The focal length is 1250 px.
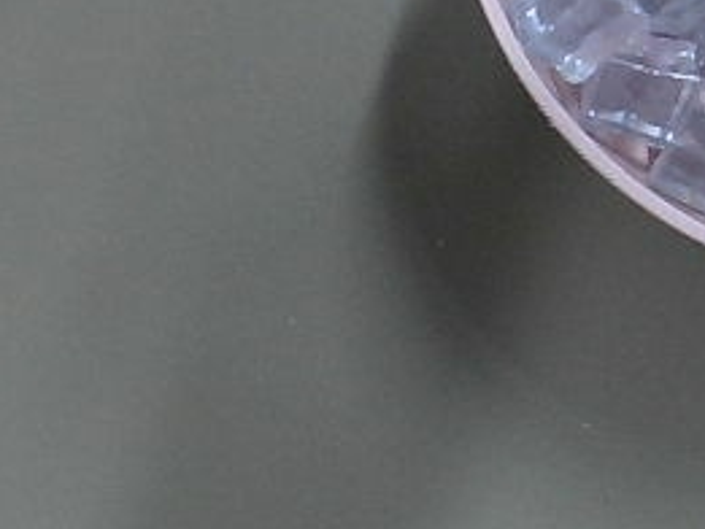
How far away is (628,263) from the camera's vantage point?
1.202 feet

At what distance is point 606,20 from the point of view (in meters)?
0.306

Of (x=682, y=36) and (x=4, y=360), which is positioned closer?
(x=682, y=36)

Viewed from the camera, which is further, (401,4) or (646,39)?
(401,4)

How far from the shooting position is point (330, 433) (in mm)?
370

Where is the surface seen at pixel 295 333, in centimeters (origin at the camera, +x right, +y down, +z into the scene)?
(-1.7, 2.1, 37.3)

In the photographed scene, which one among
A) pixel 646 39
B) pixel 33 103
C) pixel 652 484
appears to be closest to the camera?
pixel 646 39

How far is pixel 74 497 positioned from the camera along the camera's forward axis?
1.231ft

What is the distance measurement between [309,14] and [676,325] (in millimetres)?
143

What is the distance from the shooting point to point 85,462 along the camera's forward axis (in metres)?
0.376

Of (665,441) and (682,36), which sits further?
(665,441)

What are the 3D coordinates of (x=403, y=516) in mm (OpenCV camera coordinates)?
(15, 75, 366)

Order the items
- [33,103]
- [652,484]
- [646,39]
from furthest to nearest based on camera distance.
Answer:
[33,103]
[652,484]
[646,39]

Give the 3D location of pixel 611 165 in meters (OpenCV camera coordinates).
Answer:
(0.057, -0.022, 0.275)

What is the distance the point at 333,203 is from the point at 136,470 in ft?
0.329

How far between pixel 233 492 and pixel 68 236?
0.093 metres

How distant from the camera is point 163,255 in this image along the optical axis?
379mm

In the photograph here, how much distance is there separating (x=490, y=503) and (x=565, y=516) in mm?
22

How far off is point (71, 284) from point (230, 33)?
9.1cm

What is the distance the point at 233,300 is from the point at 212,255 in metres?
0.015

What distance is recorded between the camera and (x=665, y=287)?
365 millimetres

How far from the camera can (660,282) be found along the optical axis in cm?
36.5

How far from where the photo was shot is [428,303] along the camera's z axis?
370 mm
